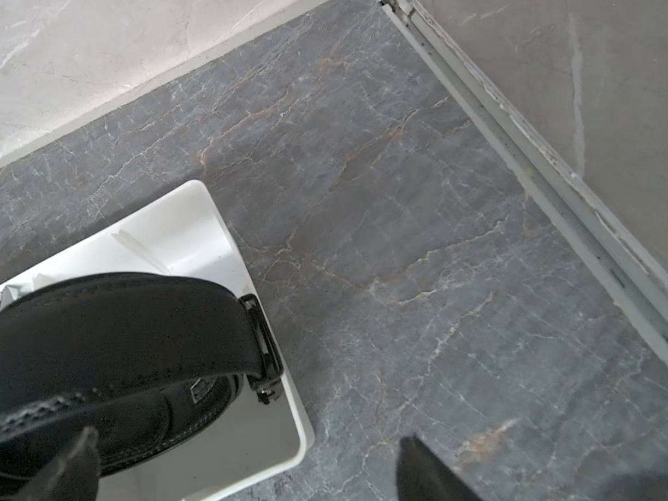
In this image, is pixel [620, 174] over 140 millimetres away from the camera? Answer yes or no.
yes
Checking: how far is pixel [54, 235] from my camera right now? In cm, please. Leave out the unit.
30
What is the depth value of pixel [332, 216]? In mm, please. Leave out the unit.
294
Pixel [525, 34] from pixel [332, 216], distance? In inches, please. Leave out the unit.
8
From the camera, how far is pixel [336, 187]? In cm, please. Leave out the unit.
30
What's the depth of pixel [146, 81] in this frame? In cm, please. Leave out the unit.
37
